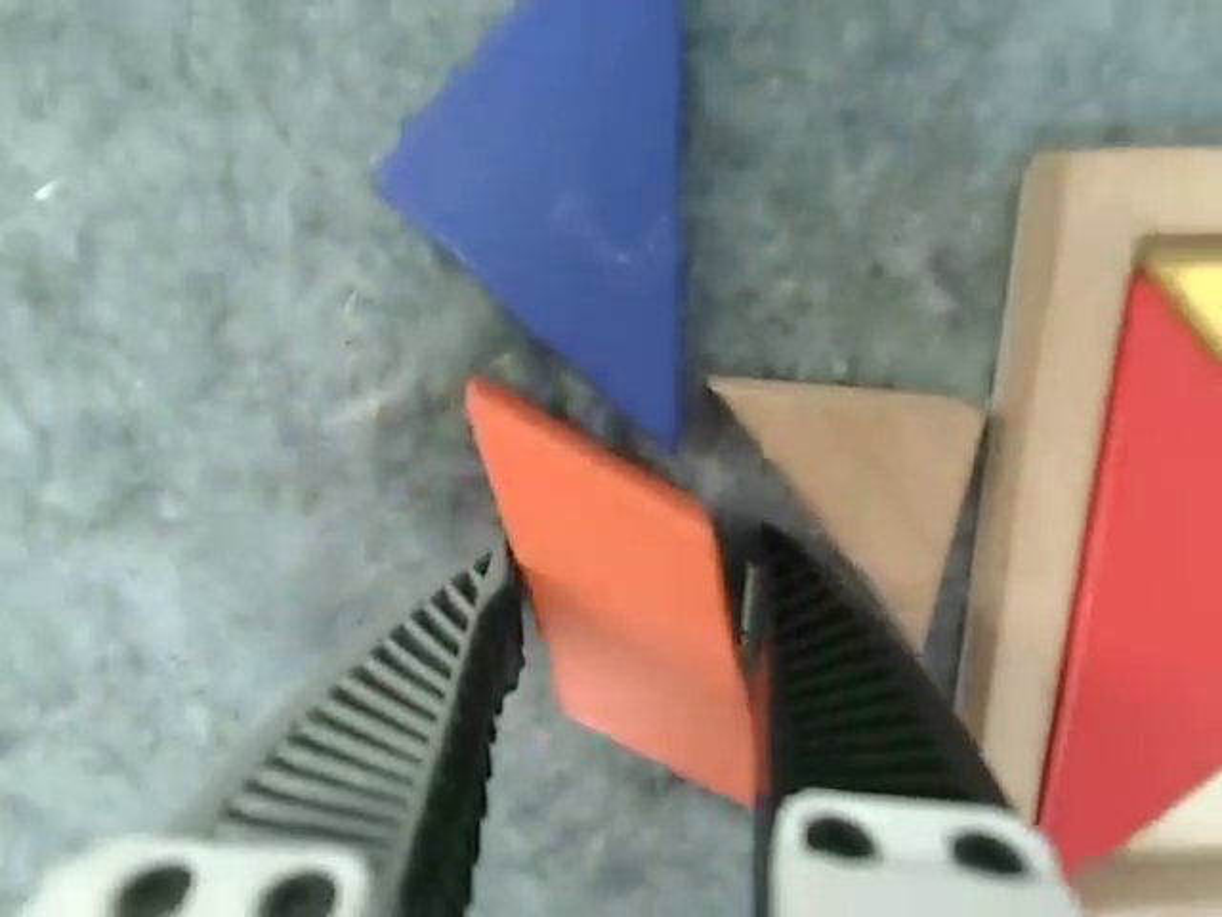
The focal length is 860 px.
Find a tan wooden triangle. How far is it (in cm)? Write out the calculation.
Pixel: (860, 469)
Edge pixels: (815, 514), (961, 400)
Span in the image = √((961 - 815)² + (514 - 400)²) = 185 px
True span ≈ 2.3 cm
Distance from the camera = focal length · true span / span in the image = 860 · 2.3 / 185 = 10.7 cm
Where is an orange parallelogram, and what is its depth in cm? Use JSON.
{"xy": [621, 602], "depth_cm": 10.6}
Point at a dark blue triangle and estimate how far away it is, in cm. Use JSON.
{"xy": [575, 213], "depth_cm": 9.7}
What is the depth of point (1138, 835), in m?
0.135
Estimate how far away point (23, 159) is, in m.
0.099
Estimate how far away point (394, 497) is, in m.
0.113
